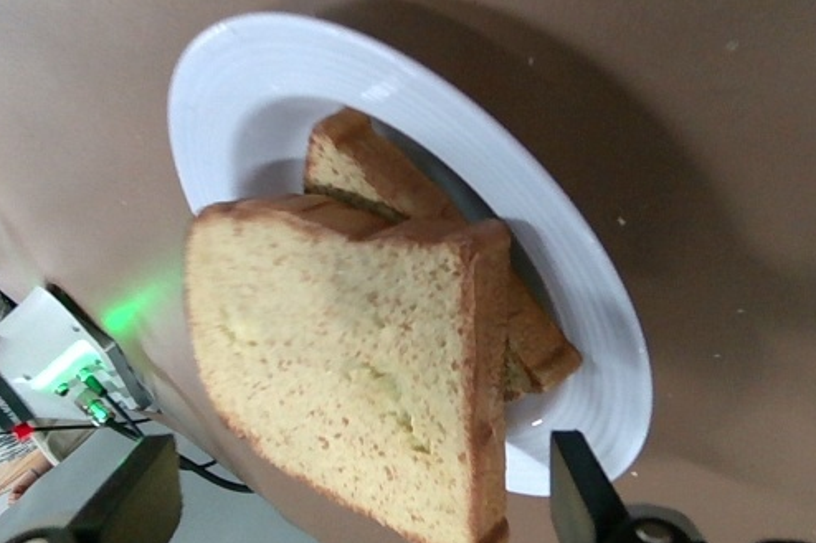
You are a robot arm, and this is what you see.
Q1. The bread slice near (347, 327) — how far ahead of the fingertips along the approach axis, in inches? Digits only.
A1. 2

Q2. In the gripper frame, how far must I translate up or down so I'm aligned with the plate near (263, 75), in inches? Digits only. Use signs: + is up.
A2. 4

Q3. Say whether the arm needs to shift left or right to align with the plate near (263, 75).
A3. left

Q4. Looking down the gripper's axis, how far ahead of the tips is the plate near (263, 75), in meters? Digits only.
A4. 0.06

